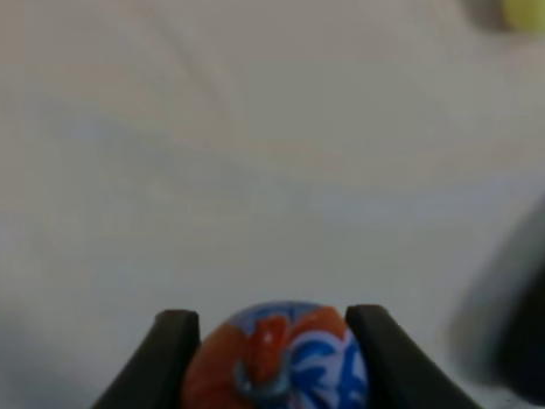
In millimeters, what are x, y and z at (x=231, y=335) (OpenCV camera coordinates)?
(-6, 18, 96)

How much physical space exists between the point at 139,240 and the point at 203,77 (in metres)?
0.07

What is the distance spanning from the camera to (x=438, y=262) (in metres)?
0.33

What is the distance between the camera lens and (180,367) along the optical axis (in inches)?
3.85

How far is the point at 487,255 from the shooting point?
0.33 metres

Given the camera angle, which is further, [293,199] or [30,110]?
[293,199]

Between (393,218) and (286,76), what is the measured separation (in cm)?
8.0

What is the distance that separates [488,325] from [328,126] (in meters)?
0.12

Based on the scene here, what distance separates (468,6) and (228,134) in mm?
126

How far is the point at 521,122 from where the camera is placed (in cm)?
33.5

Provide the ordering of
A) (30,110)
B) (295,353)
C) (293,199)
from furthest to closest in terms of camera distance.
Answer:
1. (293,199)
2. (30,110)
3. (295,353)

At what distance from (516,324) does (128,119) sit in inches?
7.59

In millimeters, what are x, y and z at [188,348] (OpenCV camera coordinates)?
(-12, 21, 103)

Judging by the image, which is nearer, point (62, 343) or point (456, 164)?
point (62, 343)

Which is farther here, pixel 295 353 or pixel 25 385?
pixel 25 385

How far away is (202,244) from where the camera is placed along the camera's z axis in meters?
0.30

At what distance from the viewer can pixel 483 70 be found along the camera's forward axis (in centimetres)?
33.1

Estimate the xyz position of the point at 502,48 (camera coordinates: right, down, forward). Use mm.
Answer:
(106, -72, 332)

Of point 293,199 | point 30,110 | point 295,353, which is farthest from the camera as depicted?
point 293,199

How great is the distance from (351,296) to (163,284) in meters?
0.08

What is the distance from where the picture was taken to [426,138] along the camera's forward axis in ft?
1.07

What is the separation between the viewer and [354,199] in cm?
31.8

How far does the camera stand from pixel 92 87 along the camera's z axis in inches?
11.53
